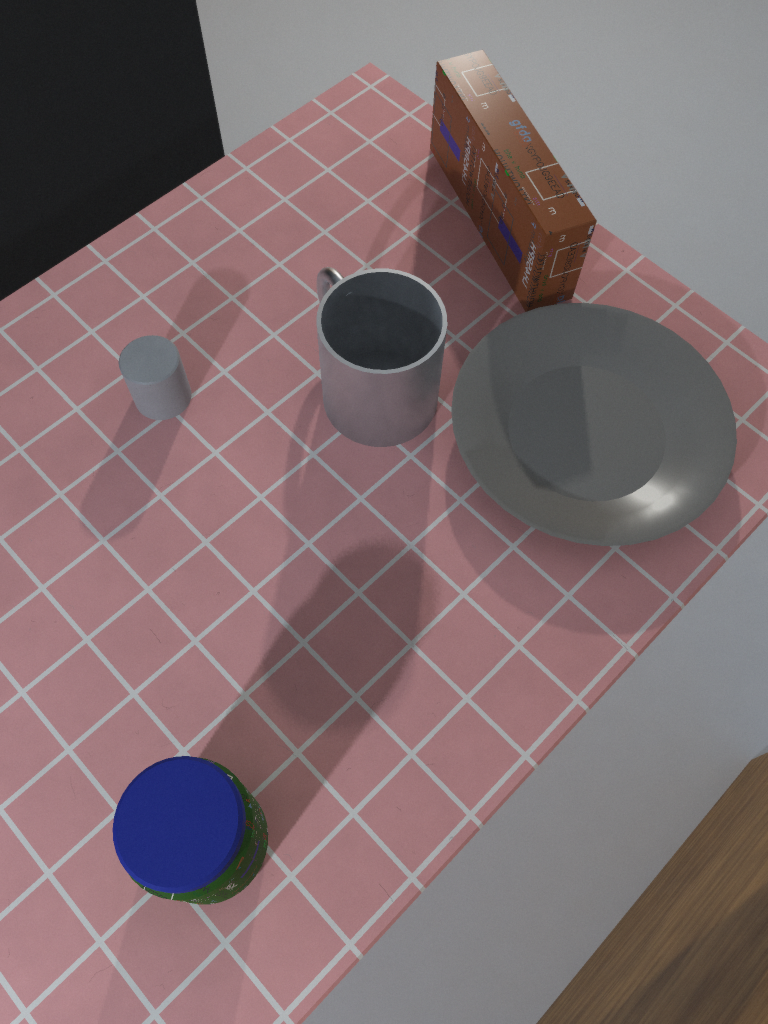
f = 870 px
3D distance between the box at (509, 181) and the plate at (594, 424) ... 18.5 centimeters.
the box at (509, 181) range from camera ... 62.9 centimeters.
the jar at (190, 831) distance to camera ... 41.8 centimeters.
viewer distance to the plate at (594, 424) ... 63.2 centimeters.
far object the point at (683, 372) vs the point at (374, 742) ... The point at (683, 372).
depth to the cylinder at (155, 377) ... 59.2 centimeters.
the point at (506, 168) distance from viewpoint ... 63.0 centimeters.
